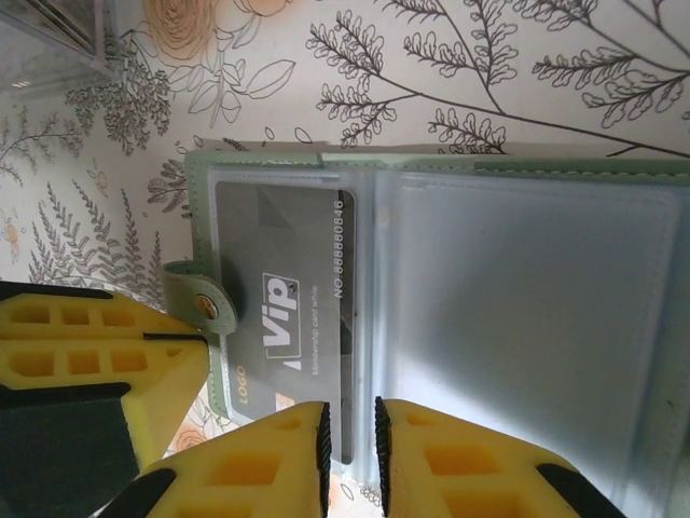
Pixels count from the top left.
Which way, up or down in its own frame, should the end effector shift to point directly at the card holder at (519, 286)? You'd move up.
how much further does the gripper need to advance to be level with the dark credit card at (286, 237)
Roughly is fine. About 5cm.
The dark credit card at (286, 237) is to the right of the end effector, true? No
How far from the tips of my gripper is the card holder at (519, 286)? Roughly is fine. I estimate 5cm.
